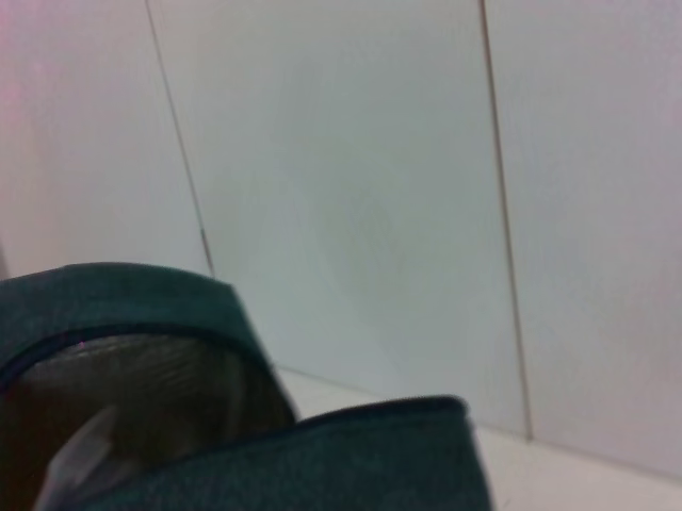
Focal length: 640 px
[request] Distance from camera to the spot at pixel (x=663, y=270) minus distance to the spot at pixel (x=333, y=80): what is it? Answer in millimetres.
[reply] -128 millimeters
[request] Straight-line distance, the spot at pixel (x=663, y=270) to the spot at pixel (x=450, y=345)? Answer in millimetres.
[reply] 164 millimeters
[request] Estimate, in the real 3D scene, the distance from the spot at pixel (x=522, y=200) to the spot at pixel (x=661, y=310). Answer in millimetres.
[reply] 100 millimeters
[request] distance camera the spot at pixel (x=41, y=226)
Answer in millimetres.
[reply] 1018 millimeters
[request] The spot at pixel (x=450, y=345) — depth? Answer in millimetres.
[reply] 473 millimeters
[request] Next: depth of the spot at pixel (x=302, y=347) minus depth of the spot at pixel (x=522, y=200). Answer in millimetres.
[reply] 203 millimeters
